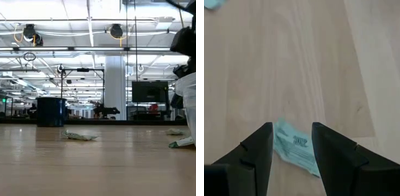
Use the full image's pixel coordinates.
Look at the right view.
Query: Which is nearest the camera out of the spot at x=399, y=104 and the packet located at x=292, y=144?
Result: The closer one is the packet located at x=292, y=144.
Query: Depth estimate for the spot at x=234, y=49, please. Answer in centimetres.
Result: 17.2 centimetres from the camera.
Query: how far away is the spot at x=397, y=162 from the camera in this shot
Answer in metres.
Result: It's about 0.175 metres away.
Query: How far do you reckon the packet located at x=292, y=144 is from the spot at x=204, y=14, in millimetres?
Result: They're about 167 millimetres apart.
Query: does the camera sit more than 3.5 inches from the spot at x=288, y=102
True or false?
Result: True.
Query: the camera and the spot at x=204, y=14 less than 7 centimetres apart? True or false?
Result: False.
